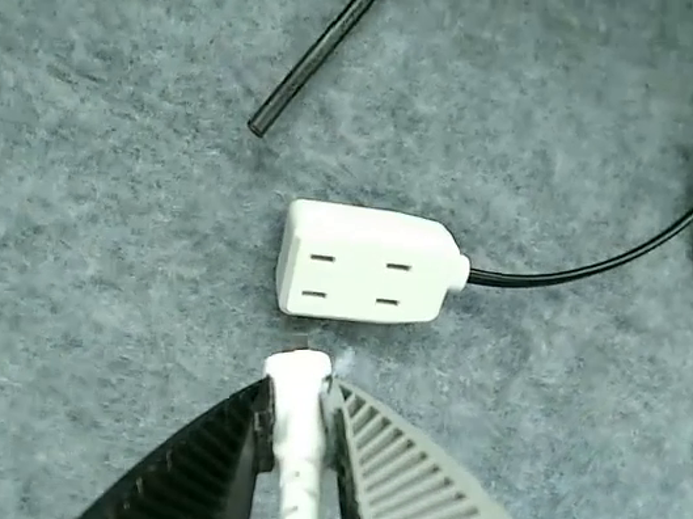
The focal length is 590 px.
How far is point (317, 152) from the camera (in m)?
0.182
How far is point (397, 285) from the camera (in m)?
0.171
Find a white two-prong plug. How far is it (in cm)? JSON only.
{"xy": [295, 421], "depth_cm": 12.9}
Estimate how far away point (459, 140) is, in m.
0.190
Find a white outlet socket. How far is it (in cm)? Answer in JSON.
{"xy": [368, 262], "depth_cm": 16.6}
